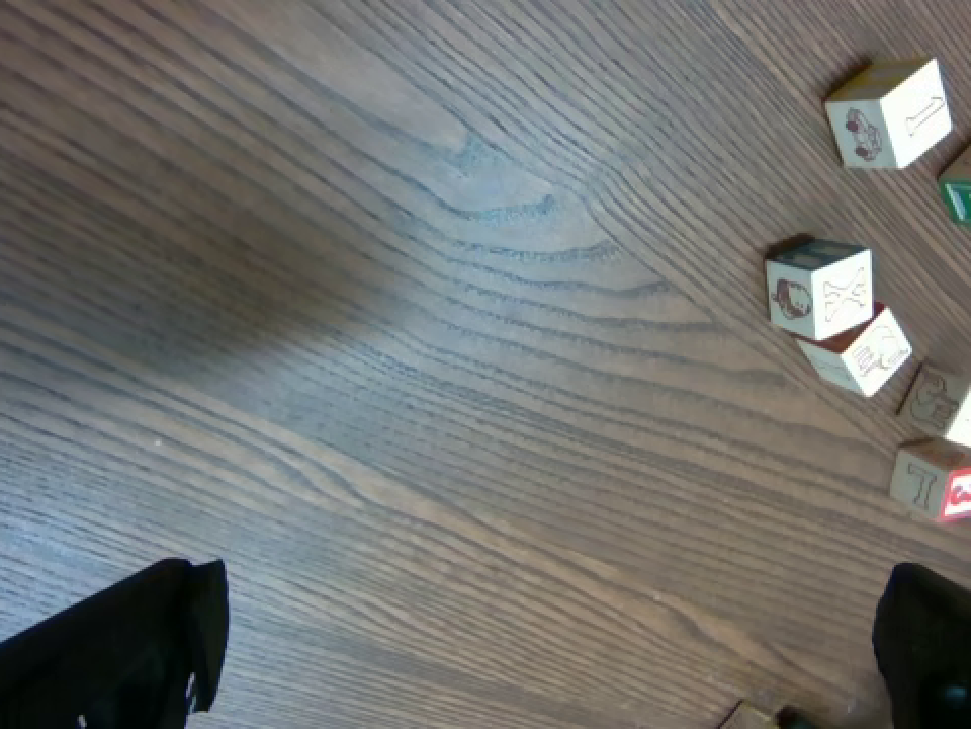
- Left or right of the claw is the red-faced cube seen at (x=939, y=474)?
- I'm going with right.
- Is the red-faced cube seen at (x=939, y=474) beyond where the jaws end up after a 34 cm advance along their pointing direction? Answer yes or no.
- no
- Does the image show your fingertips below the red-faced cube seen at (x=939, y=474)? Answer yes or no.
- Yes.
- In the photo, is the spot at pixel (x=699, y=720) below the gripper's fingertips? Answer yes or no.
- Yes.
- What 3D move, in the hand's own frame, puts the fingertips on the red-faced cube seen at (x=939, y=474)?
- Move 20.9 cm to the right, 12.2 cm down and 20.2 cm forward.
